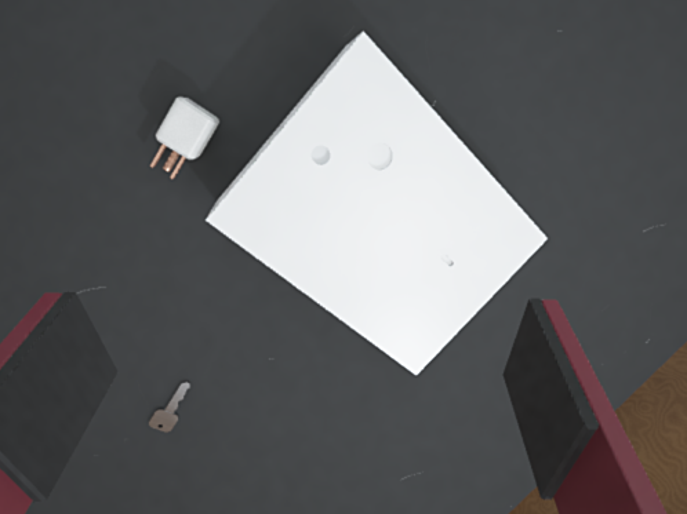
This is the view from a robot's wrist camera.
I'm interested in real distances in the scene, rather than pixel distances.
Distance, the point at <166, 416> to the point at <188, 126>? About 23.3 cm.
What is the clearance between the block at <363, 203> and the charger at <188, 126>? About 2.7 cm.
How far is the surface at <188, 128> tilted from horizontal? About 0 deg.
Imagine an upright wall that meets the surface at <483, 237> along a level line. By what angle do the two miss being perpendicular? About 0 deg.
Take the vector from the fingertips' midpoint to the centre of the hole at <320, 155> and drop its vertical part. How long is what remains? About 3.0 cm.
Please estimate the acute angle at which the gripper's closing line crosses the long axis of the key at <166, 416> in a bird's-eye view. About 56 deg.
